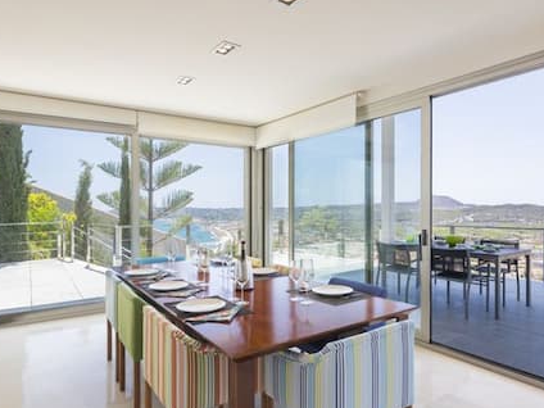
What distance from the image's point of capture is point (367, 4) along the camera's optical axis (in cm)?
222

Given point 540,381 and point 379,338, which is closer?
point 379,338

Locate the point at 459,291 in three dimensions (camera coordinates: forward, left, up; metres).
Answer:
(4.87, -2.51, -1.17)

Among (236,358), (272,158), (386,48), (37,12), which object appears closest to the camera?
(236,358)

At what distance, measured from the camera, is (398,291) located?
146 inches

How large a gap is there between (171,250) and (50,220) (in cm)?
190

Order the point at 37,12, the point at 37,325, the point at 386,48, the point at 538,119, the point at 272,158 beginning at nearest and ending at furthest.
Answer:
the point at 37,12 → the point at 386,48 → the point at 538,119 → the point at 37,325 → the point at 272,158

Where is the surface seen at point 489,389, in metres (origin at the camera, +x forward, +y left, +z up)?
(2.53, -1.51, -1.29)

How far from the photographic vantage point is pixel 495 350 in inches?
122

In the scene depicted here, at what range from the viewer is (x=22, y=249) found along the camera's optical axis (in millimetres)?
4291

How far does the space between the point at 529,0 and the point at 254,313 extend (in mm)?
2352

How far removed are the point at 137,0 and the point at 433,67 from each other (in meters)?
2.37

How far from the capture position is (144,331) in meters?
1.99

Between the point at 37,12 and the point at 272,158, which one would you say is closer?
the point at 37,12

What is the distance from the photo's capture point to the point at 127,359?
10.4 ft

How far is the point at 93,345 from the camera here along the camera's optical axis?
137 inches

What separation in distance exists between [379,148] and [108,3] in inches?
106

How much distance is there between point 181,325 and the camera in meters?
1.84

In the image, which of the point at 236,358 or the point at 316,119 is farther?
the point at 316,119

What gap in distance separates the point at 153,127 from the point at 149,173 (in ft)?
2.04

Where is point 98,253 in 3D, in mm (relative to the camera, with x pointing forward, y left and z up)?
(4735, 2139, -612)

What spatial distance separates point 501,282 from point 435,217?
5.20 ft

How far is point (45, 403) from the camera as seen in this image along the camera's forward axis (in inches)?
97.3
